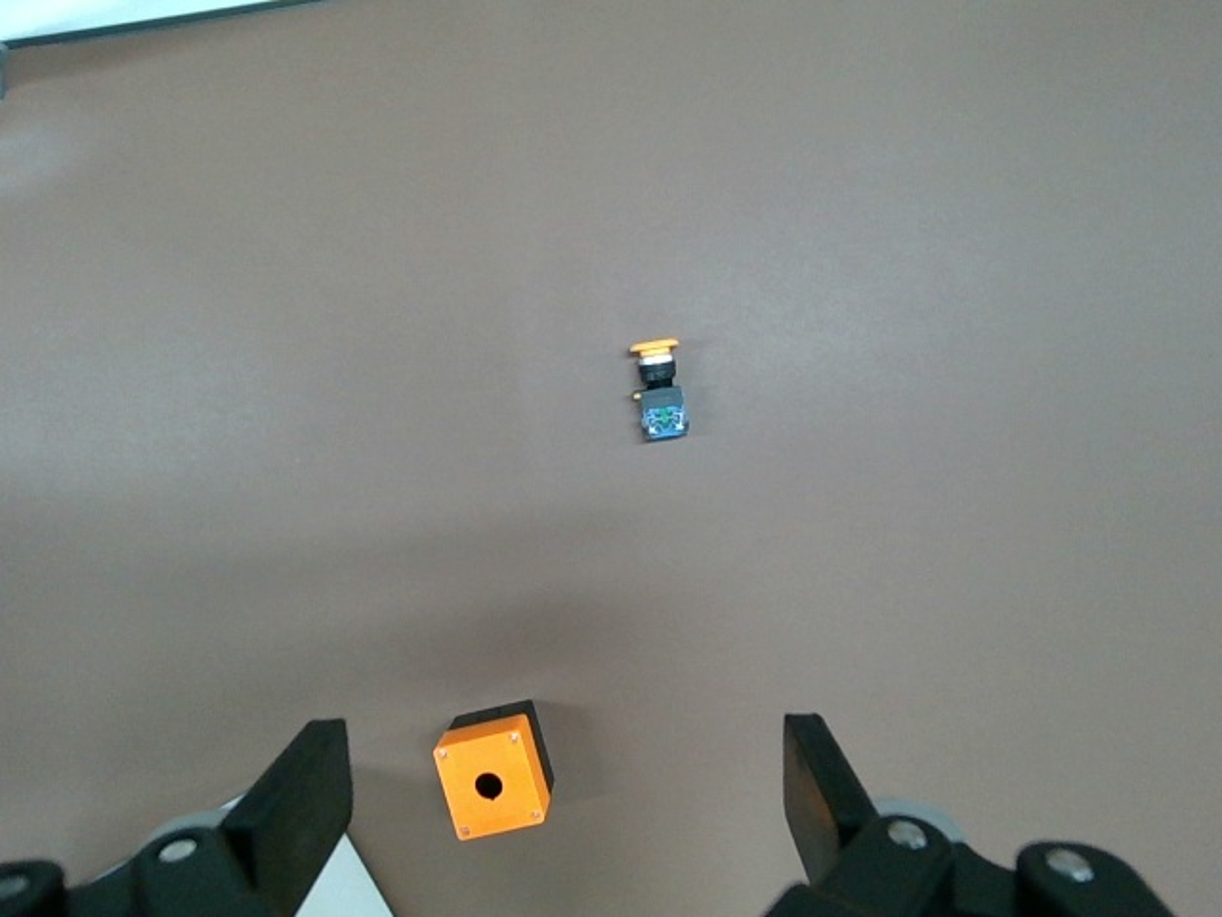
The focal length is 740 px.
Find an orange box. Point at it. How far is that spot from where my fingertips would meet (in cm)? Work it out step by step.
Where the fingertips would meet: pixel (566, 730), depth ≈ 16.4 cm
Orange box: pixel (493, 768), depth ≈ 57.1 cm
Forward = object depth - fingertip depth = 57.1 - 16.4 = 40.7 cm
Right of the fingertips ≈ -8.4 cm
Down from the fingertips ≈ 17.9 cm
Straight-line distance = √(forward² + right² + down²) = √(40.7² + (-8.4)² + 17.9²) = 45.2 cm
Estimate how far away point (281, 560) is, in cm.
63.4
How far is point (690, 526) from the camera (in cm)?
61.3
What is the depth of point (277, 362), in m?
0.621
